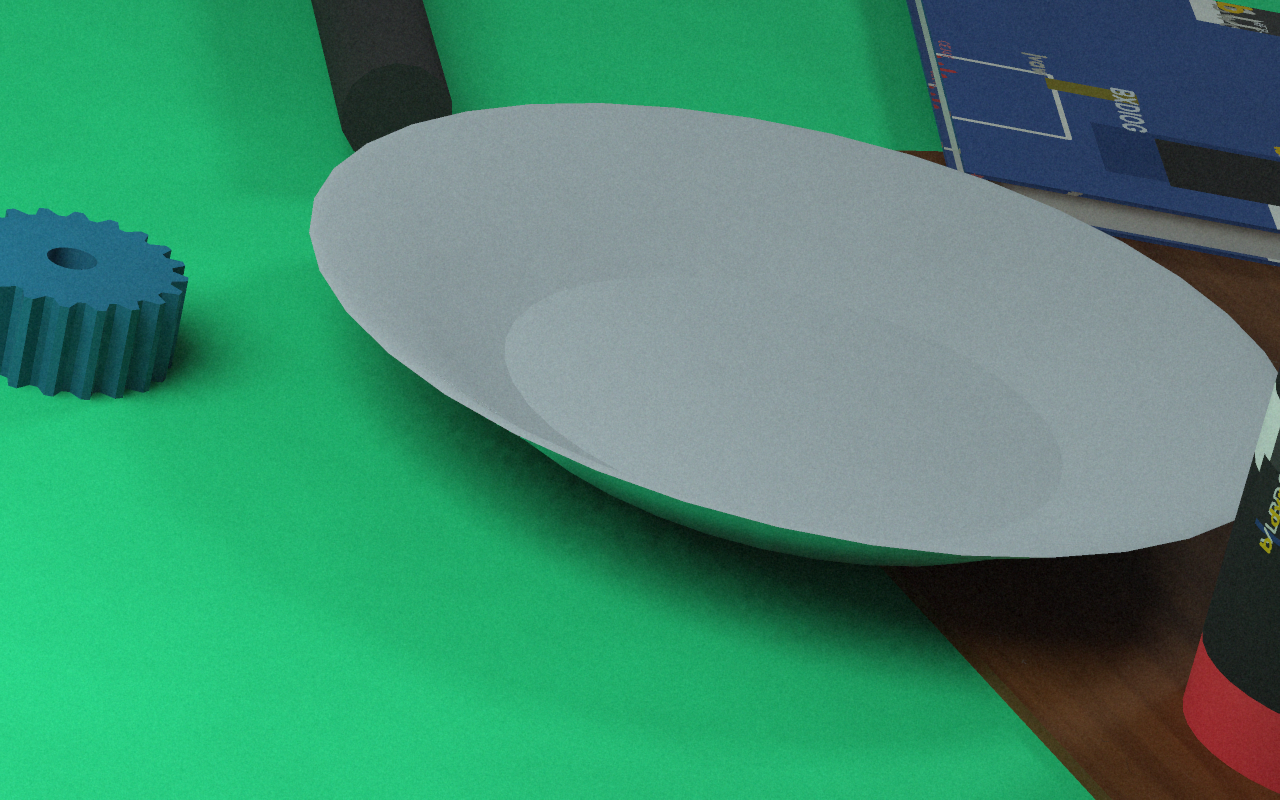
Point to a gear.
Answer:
(85,305)

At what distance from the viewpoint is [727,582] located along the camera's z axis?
3.209 ft

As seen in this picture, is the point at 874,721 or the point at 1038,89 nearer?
the point at 874,721

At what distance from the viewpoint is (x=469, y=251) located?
3.483ft

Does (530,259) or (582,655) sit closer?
(582,655)

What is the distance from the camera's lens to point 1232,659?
0.944 m

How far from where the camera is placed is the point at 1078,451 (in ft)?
3.440

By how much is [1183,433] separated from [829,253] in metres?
0.100

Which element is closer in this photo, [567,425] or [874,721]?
[874,721]

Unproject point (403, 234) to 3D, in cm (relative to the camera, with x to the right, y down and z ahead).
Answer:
(-4.9, -3.4, 104.7)

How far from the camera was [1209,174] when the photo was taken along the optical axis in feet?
3.937

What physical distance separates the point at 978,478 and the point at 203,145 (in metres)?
0.199

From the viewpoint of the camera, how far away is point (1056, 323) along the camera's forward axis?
109.0 centimetres

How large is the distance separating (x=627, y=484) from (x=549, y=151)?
0.162 m

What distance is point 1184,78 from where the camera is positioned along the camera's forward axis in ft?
4.123

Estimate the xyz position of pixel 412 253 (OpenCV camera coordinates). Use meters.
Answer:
(-0.047, -0.030, 1.044)

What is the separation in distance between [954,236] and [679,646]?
190 mm

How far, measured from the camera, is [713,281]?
1.091 metres
